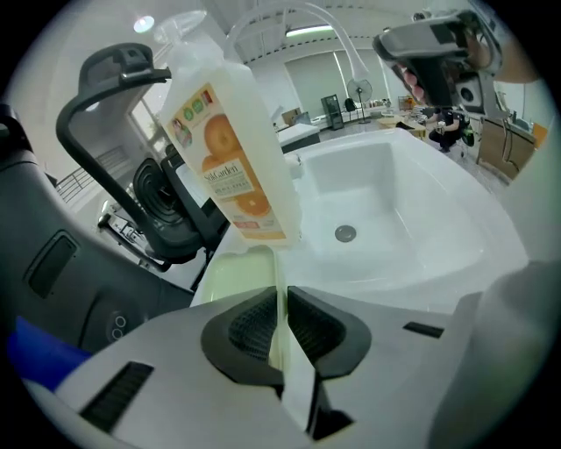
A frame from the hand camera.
Prompt: Would the surface at (189, 160) be more than 20 centimetres from the camera in this shot? Answer yes or no.
Response: no

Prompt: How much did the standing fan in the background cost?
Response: The photo doesn't show what the fan cost, so I can't tell.

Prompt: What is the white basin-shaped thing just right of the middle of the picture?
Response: It's a white sink with a round drain.

Prompt: Find the distance between the surface at (174, 260) and the camera. (Unit: centimeters)
Response: It's 42.8 centimetres away.

Prompt: Please report the distance between the lens and the black office chair at (158, 195). (Unit: centimeters)
Response: Looks like 36.7 centimetres.

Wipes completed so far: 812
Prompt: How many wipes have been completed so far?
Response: 812 wipes.

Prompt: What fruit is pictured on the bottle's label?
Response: Oranges.

